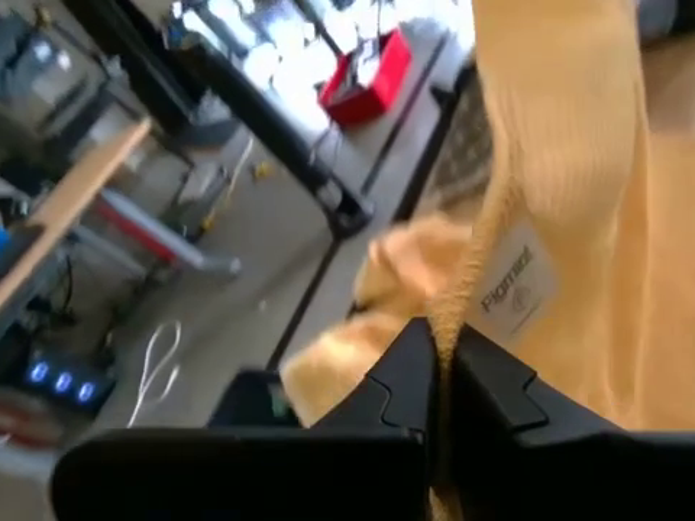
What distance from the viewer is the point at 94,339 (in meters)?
3.28

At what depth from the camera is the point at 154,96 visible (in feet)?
13.23

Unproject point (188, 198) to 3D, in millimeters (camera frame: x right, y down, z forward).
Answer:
(-1133, -442, 3463)

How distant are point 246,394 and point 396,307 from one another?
7.41 inches

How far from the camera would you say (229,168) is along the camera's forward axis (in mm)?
3663

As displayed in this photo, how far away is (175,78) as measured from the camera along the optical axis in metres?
4.10

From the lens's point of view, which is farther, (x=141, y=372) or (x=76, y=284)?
(x=76, y=284)

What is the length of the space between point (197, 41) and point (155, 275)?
2047 mm

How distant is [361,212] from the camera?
2.11m

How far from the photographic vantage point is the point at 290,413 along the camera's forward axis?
0.53m

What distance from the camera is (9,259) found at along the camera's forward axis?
2127 mm

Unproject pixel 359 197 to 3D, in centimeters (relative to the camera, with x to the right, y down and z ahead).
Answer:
(6.0, -28.7, 215.2)

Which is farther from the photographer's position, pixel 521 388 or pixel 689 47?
pixel 689 47

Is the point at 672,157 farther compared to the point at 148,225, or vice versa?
the point at 148,225

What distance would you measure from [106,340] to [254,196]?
1.35m

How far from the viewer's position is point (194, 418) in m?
2.08

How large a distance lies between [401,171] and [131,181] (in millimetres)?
2806

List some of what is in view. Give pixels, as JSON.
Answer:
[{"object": "white label", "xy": [517, 282]}]
